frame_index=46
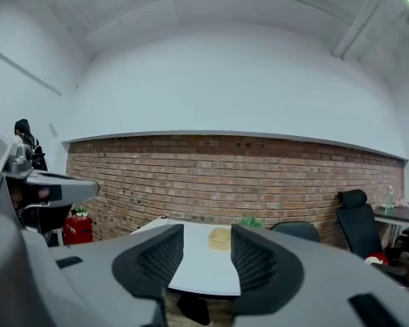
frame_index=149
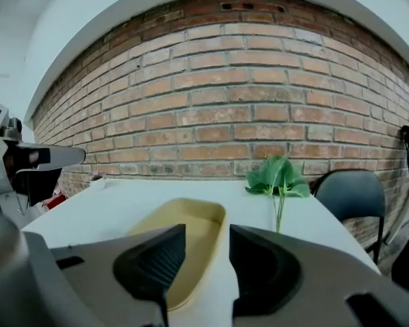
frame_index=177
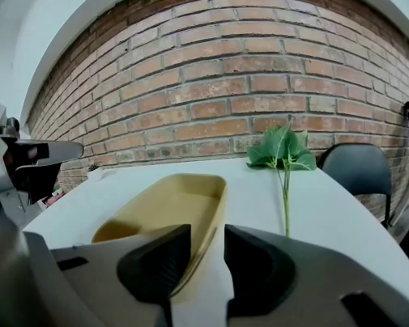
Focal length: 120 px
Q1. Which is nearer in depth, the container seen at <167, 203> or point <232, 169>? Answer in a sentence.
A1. In this photo, of the container seen at <167, 203> and point <232, 169>, the one closer to the camera is the container seen at <167, 203>.

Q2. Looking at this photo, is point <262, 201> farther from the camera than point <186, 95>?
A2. no

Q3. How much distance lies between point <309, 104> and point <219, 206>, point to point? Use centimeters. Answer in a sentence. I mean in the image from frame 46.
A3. Going straight from point <309, 104> to point <219, 206> covers 109.6 cm.

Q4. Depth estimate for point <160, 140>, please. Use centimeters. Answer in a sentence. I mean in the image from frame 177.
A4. Point <160, 140> has a depth from the camera of 40.0 cm.

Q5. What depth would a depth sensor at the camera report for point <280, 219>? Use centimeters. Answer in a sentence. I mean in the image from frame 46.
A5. Point <280, 219> is at a depth of 78.0 cm.

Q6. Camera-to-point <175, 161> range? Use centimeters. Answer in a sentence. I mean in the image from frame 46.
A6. Measured from the camera, point <175, 161> is 96.5 cm away.

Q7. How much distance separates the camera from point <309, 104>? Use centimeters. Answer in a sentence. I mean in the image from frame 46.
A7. By my estimate, point <309, 104> is 75.2 cm from the camera.

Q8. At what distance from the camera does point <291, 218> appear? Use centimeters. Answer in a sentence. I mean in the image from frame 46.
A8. By my estimate, point <291, 218> is 76.7 cm from the camera.

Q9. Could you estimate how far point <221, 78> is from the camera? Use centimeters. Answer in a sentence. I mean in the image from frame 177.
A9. Along the camera's viewing axis, point <221, 78> is 29.8 cm out.

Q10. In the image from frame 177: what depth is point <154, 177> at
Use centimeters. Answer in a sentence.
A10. The photo places point <154, 177> at a depth of 33.9 cm.

